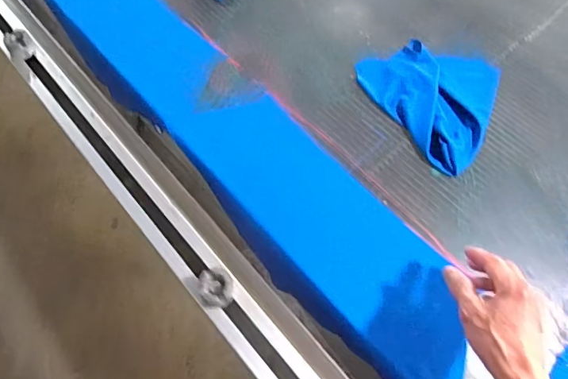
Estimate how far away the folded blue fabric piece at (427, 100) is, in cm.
70.3
